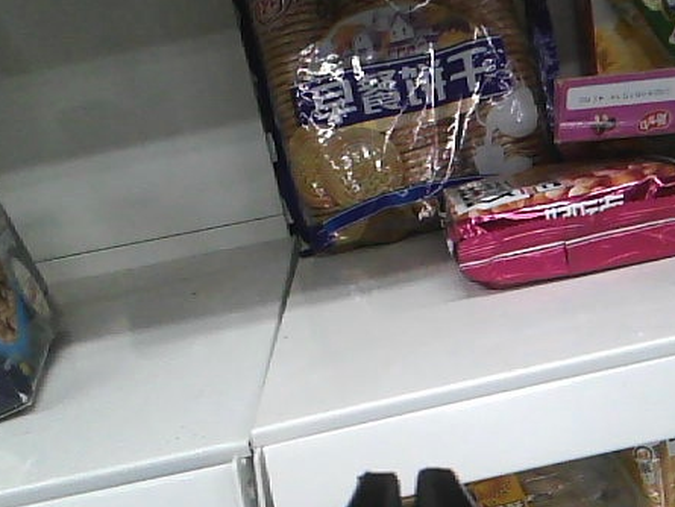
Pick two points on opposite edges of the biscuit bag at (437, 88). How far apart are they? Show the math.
Actual size: about 18.1 cm
Endpoints: (271, 130), (534, 64)
Size in the image = sqrt((534 - 271)^2 + (130 - 64)^2) = 271 px
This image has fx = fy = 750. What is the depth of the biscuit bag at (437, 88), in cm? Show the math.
Distance from the camera = focal length * actual size / size in the image = 750 * 18.1 / 271 = 50.1 cm
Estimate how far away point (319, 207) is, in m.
0.499
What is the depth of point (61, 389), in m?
0.377
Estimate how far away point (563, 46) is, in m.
0.541
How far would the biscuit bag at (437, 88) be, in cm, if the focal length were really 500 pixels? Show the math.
Distance from the camera = focal length * actual size / size in the image = 500 * 18.1 / 271 = 33.4 cm
